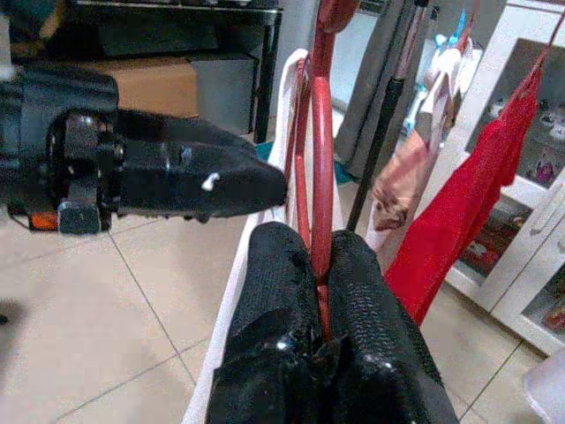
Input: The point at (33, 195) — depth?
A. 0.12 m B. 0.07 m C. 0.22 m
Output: A
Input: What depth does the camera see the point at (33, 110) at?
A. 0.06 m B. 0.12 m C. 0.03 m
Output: B
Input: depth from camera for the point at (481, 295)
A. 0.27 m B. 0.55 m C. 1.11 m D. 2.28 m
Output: C
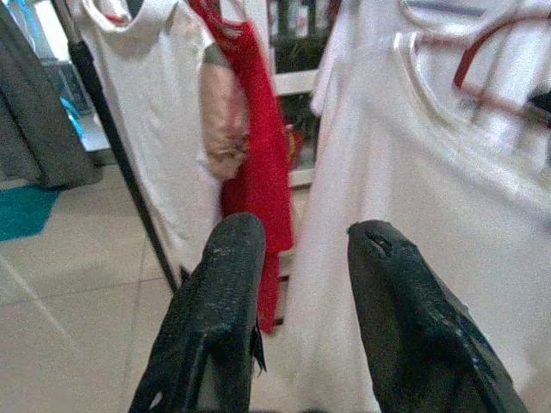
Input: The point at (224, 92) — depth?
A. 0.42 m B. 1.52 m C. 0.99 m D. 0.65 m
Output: A
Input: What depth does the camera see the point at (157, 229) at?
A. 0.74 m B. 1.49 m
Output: A
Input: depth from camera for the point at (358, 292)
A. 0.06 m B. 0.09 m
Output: B
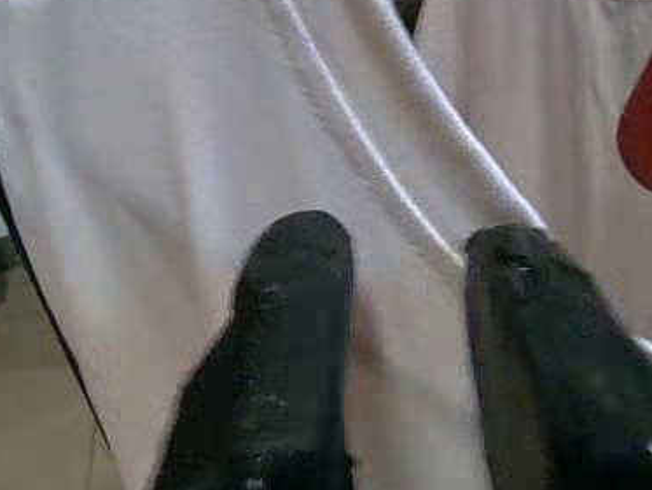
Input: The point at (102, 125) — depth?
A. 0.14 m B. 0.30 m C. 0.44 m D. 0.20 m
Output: A
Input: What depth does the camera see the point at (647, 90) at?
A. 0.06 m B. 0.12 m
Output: B
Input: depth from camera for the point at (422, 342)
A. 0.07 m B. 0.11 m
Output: B
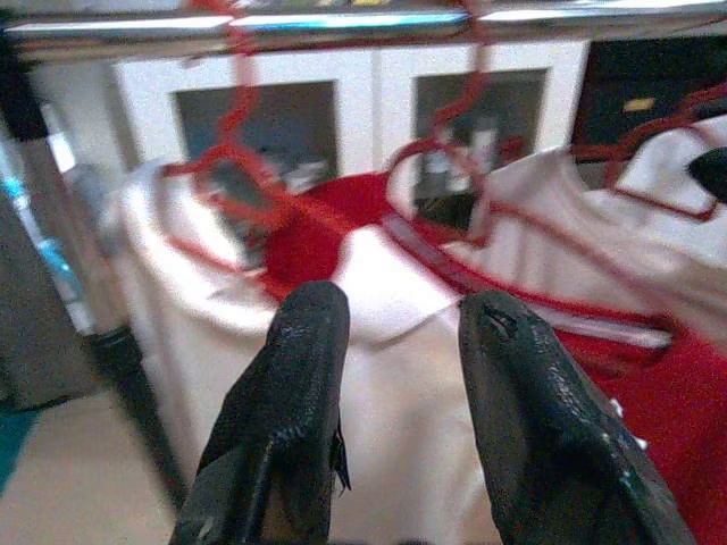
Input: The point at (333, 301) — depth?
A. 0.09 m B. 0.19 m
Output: A
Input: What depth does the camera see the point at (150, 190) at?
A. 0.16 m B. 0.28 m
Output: B
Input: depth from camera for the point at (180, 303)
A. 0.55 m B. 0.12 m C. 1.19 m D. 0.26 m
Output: D
